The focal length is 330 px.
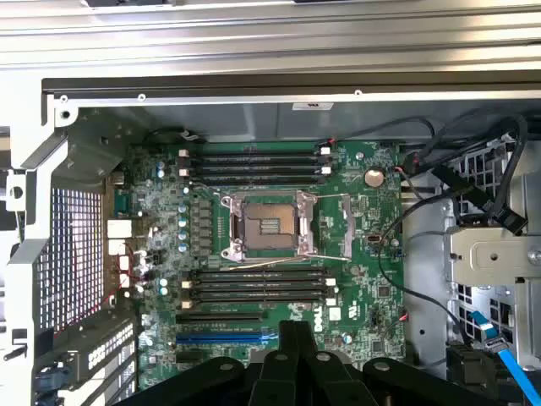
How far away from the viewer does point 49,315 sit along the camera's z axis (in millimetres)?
230

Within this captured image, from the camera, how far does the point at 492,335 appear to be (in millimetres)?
260

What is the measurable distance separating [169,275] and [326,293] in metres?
0.169

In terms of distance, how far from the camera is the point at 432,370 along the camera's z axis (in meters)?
0.364

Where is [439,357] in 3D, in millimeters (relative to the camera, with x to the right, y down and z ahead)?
(189, 167, 367)

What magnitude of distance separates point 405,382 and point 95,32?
0.452 metres

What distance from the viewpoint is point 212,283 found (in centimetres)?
35.4

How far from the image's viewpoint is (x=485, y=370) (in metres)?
0.282

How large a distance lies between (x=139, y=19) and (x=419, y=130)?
33.2cm

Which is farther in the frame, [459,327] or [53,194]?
[459,327]

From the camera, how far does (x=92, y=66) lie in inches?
15.00

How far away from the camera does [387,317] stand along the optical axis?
35.5 centimetres

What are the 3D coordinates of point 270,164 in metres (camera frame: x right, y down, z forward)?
(0.001, -0.046, 0.360)

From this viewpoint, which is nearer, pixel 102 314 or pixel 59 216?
pixel 59 216

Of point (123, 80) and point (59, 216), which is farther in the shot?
point (59, 216)

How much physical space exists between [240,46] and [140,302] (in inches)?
12.04

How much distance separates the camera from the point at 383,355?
0.353 meters

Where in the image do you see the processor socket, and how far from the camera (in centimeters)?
[268, 227], 35.7 centimeters
